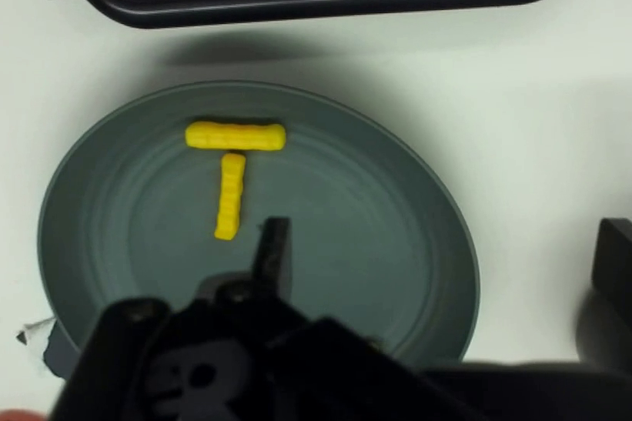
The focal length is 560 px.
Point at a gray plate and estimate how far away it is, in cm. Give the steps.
Position in the image: (382, 246)
Edges: (43, 206), (467, 231)
Span in pixels = √((467 - 43)² + (231 - 206)²) = 425 px
Real span ≈ 22.9 cm
Distance from the camera = focal length · real span / span in pixels = 560 · 22.9 / 425 = 30.2 cm
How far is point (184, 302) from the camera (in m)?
0.364
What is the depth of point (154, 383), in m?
0.093
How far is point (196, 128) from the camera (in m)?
0.301
